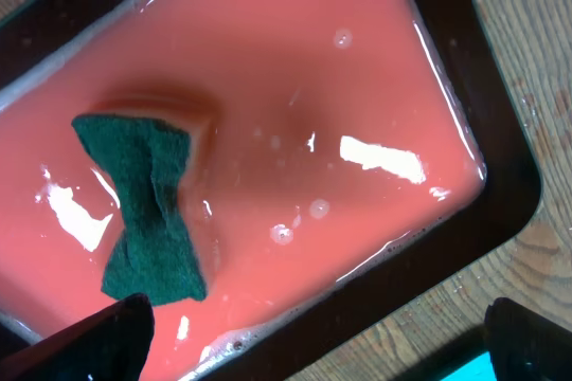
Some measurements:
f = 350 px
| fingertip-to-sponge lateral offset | left 7.4 cm |
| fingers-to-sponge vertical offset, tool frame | up 2.7 cm |
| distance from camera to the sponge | 13.9 cm |
